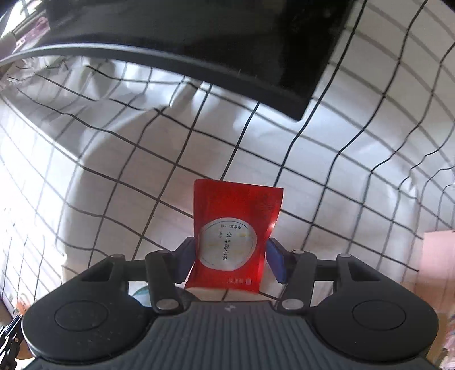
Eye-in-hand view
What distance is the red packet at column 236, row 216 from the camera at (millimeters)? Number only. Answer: 122
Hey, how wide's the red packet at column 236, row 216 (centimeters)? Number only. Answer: 4.3
